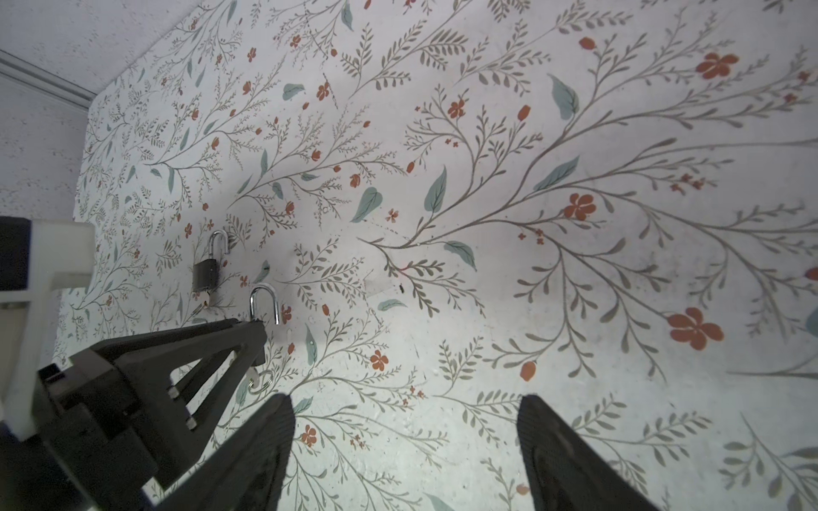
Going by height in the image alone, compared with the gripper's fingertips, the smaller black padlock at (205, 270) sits higher.
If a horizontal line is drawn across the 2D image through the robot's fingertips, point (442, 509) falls below it.
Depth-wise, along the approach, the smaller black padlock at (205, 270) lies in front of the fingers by 204mm.
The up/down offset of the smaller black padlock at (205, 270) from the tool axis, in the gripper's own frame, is 70mm down.
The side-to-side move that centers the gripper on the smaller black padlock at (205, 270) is 212mm left.
